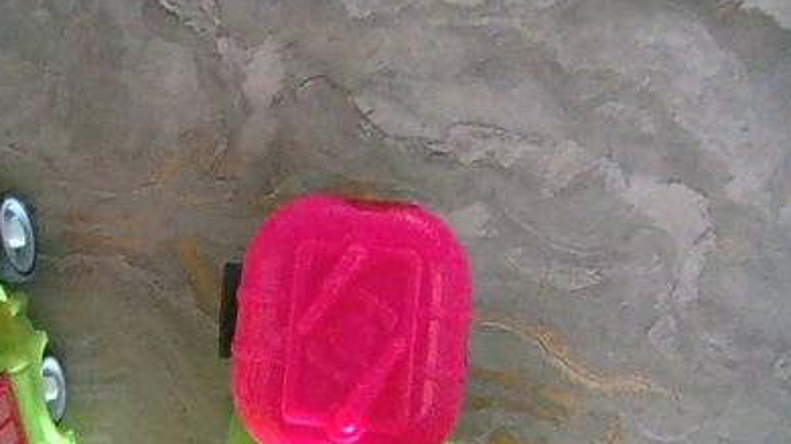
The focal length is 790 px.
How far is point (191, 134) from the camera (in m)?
0.115
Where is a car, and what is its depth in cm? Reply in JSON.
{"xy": [347, 294], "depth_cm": 8.2}
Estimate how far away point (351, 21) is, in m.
0.113
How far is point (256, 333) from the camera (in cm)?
8.5
